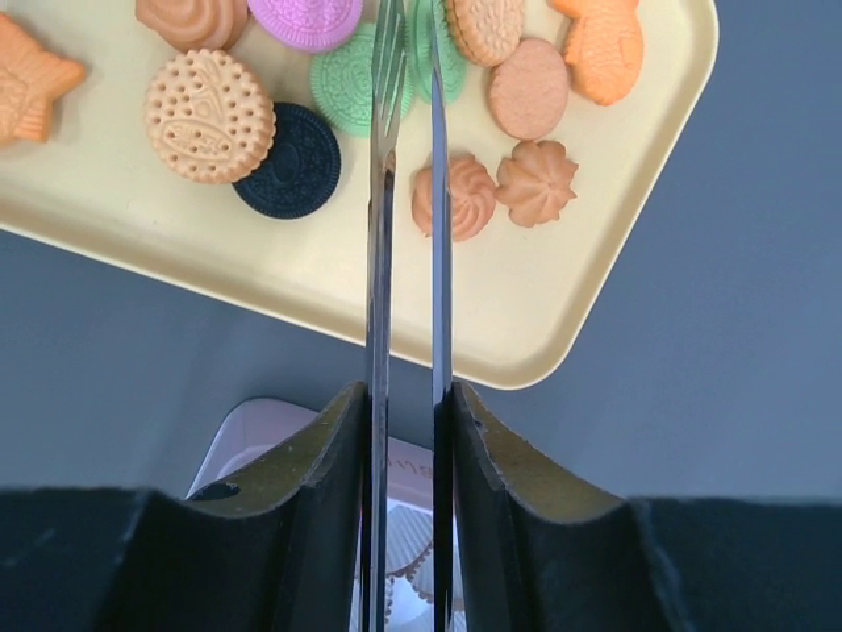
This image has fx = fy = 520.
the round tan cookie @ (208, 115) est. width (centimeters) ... 4.8
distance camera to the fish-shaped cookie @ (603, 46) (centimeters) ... 23.3
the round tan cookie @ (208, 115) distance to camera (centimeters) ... 18.9
